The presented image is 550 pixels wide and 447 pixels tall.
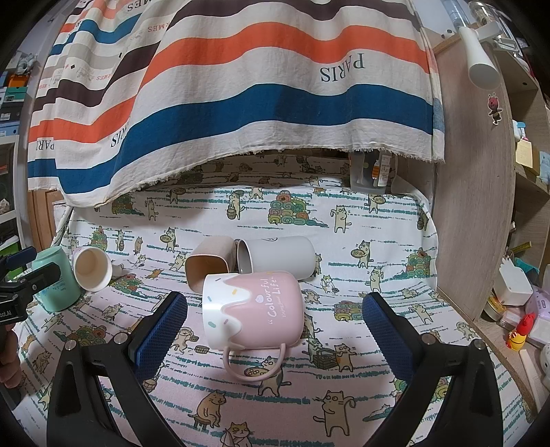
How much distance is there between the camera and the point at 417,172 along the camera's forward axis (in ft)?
1.28

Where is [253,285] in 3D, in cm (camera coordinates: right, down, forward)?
(-2.0, 4.9, 19.1)

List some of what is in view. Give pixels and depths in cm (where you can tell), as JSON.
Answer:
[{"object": "pink mug", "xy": [254, 309], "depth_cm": 17.6}, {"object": "green cup", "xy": [57, 285]}]

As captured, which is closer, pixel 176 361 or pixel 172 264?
pixel 176 361

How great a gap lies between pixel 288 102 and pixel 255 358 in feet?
1.18

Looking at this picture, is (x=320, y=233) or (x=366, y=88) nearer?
(x=366, y=88)

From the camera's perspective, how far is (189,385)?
149 mm

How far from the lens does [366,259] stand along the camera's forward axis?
377 millimetres

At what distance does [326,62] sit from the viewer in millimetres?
317

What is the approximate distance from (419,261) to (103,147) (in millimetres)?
771

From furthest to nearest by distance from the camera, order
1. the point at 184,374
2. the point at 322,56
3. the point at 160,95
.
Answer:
the point at 322,56 > the point at 160,95 > the point at 184,374

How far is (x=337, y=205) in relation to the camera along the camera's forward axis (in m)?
0.38

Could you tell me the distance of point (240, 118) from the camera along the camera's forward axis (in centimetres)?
30.9

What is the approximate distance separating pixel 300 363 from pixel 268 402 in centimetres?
5.8

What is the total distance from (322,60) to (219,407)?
55.2 centimetres

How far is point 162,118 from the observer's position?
26.3 cm

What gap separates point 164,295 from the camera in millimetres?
293

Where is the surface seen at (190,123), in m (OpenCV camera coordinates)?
(-0.139, -0.177, 0.292)
